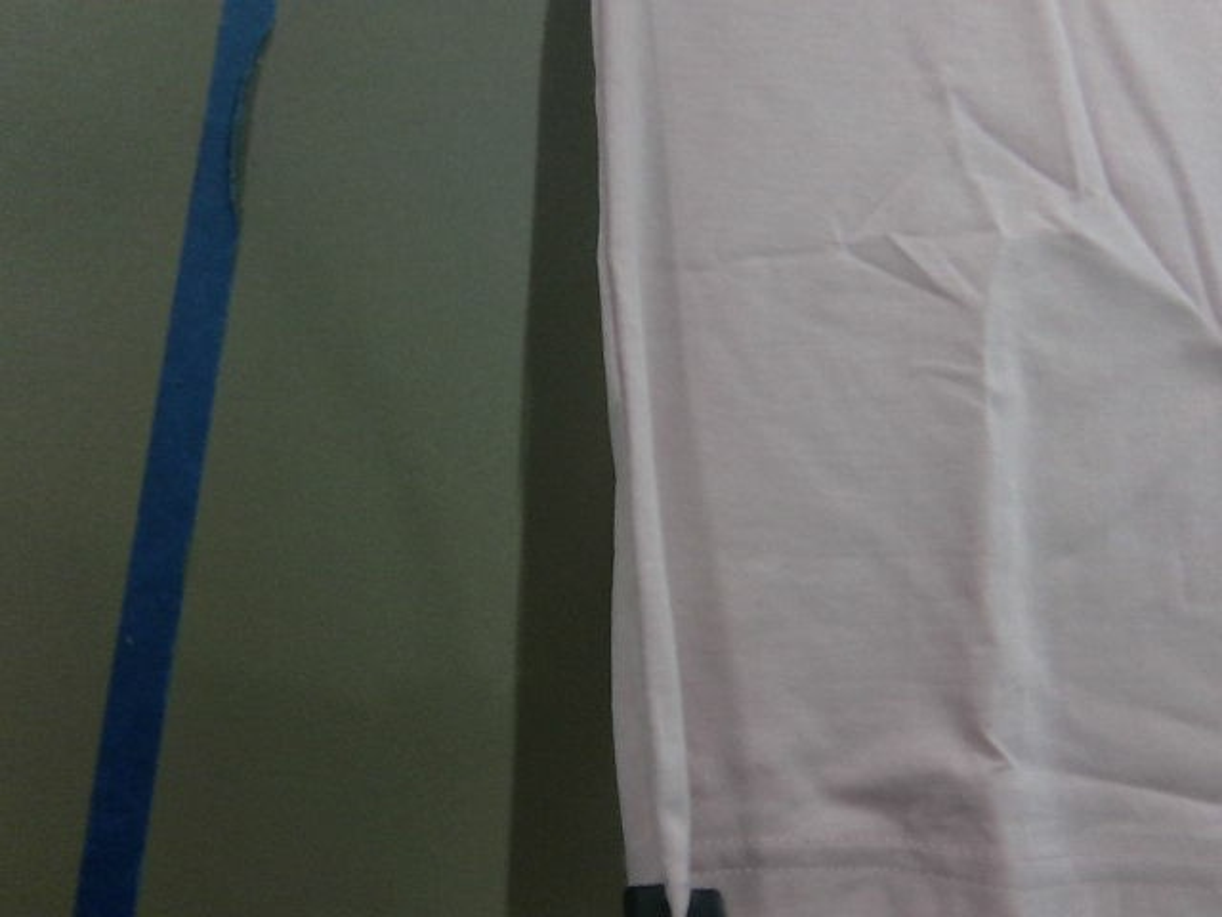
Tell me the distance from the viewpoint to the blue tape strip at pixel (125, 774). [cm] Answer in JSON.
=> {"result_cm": 16.2}
